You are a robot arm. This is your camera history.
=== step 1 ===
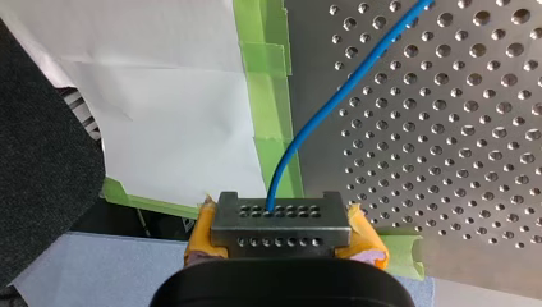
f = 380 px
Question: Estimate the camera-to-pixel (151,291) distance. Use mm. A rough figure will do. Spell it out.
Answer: five hundred thirty-seven millimetres

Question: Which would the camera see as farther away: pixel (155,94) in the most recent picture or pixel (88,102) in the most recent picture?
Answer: pixel (88,102) in the most recent picture

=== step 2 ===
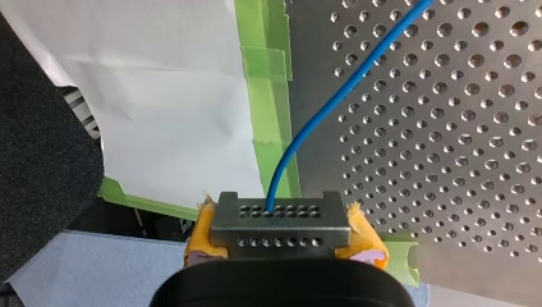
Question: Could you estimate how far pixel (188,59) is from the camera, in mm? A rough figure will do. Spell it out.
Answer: three hundred forty-nine millimetres

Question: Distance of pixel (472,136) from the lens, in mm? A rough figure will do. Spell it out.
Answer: two hundred seventy-seven millimetres

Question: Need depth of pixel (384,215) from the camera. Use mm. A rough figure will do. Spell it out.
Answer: three hundred sixty millimetres

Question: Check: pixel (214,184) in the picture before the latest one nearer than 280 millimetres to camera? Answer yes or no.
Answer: no

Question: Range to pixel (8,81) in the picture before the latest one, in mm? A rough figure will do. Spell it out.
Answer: four hundred forty-nine millimetres

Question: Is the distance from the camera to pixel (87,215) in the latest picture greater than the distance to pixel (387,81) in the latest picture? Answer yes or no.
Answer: yes

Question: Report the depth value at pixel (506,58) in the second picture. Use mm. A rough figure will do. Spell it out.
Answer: two hundred thirty-eight millimetres

